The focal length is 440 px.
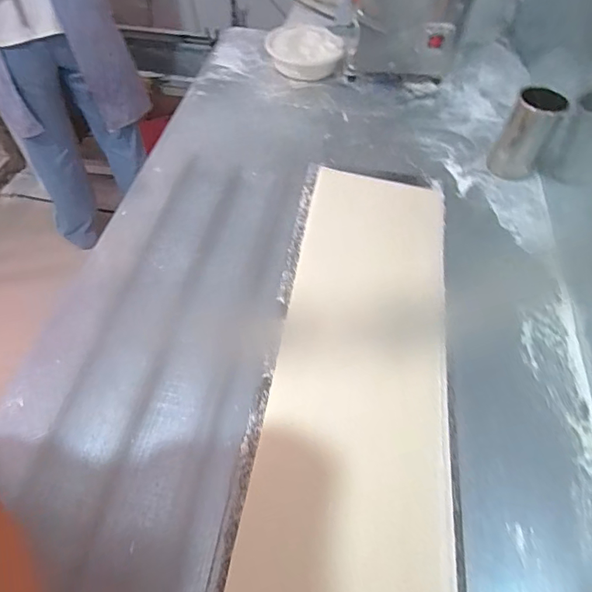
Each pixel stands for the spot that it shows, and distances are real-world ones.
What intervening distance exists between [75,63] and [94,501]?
1190 mm

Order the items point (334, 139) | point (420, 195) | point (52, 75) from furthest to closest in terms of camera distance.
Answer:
point (52, 75) > point (334, 139) > point (420, 195)

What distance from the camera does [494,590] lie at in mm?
494

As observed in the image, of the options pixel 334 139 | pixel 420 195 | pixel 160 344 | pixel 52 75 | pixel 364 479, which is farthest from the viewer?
pixel 52 75

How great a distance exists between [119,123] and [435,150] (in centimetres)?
100.3

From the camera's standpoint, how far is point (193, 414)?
58.5 cm

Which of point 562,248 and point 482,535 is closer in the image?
point 482,535

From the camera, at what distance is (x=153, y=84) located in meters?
1.540

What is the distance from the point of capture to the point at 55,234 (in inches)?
75.94

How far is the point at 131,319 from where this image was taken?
0.671 metres

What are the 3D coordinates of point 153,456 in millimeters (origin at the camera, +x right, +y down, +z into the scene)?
(-181, 204, 556)

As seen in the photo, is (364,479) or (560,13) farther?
(560,13)

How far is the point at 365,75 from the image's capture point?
44.19 inches

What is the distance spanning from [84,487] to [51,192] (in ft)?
4.549

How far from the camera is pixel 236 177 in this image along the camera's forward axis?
2.876 ft

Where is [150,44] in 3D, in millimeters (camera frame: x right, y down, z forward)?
(-592, -1025, 1788)

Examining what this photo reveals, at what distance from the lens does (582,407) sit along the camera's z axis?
2.033 feet

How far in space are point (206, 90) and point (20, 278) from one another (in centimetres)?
125.7

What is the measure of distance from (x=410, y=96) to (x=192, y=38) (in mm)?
1109

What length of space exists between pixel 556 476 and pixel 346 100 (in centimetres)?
90.1

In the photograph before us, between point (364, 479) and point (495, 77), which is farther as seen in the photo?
point (495, 77)

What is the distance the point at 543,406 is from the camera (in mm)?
619

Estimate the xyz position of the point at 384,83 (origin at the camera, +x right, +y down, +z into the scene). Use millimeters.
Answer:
(225, -541, 1115)
